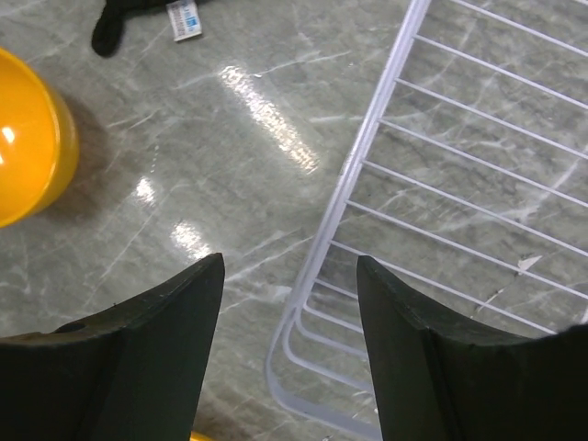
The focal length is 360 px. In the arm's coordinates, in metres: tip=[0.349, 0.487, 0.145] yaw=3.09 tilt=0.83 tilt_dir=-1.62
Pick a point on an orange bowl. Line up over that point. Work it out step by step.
Orange bowl: at (39, 146)
Going straight down, the gripper lands at: (296, 236)
Gap right in the picture ≈ -0.174 m
Gap up in the picture ≈ 0.063 m
Picture right, in the arm's axes = (cos(yaw), sin(yaw)) = (cos(3.09), sin(3.09)) = (-0.999, 0.052)
Picture up, in the arm's axes = (-sin(yaw), cos(yaw)) = (-0.052, -0.999)
Move = gap right * picture right + gap up * picture up = -0.174 * (-0.999, 0.052) + 0.063 * (-0.052, -0.999) = (0.171, -0.072) m
New position = tip + move = (0.349, 0.487) + (0.171, -0.072) = (0.520, 0.415) m
Length of the move = sqrt(0.171^2 + (-0.072)^2) = 0.186 m
Lined up already (within 0.02 m)? 0.186 >= 0.02, so no
